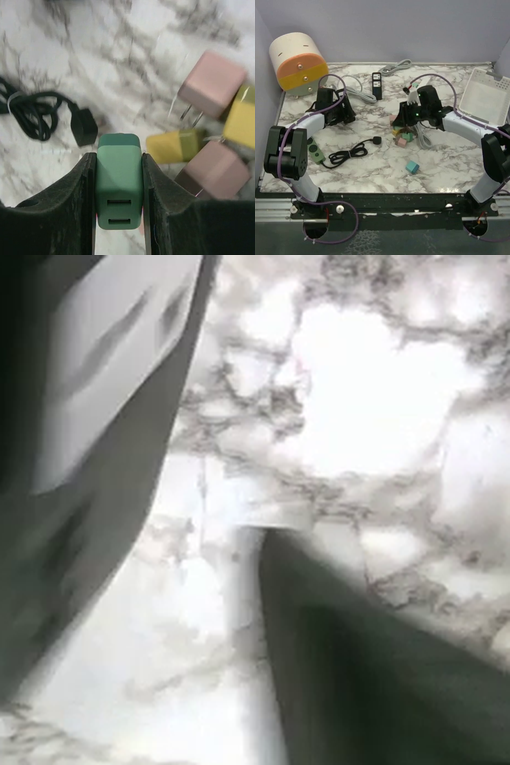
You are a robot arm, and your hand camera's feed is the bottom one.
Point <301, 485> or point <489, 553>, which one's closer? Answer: I'd say point <301, 485>.
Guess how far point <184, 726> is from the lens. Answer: Point <184, 726> sits about 232 mm away.
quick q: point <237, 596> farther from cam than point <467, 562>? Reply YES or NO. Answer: NO
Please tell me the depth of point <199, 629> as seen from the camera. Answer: 226 mm, roughly.
